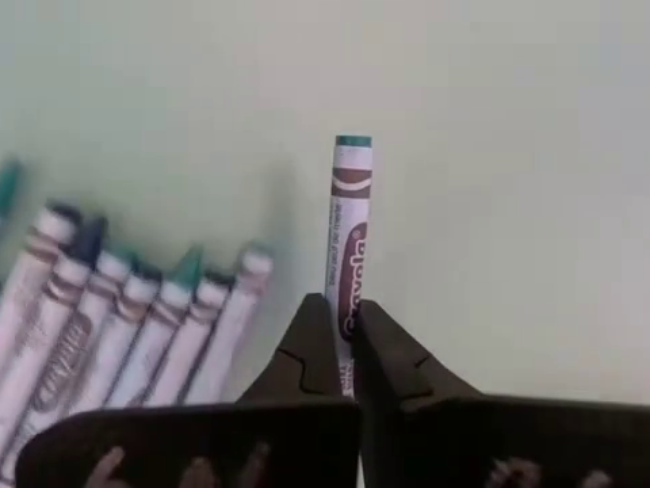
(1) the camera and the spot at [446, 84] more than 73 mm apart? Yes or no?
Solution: yes
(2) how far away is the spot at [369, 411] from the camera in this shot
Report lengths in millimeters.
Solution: The camera is 80 mm from the spot at [369, 411].
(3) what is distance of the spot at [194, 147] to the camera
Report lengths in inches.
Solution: Its depth is about 4.7 in.
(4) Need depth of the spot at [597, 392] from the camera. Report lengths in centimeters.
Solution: Looks like 18.0 cm.
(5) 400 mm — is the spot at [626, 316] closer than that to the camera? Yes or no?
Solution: yes
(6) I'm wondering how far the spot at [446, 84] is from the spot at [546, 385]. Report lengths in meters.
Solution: approx 0.118 m
